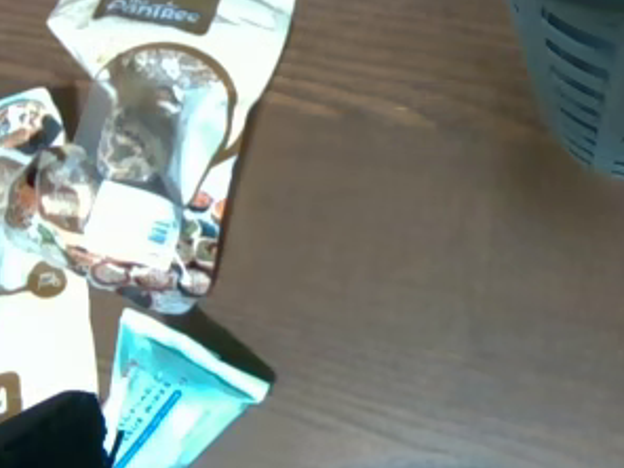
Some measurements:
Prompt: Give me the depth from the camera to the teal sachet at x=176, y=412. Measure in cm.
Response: 37.5 centimeters

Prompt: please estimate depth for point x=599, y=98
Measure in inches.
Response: 8.6 inches

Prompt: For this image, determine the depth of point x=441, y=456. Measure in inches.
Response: 14.4 inches

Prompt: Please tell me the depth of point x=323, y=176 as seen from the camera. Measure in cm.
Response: 41.6 centimeters

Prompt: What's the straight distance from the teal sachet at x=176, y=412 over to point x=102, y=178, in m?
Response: 0.137 meters

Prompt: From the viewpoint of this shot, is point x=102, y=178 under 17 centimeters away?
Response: no

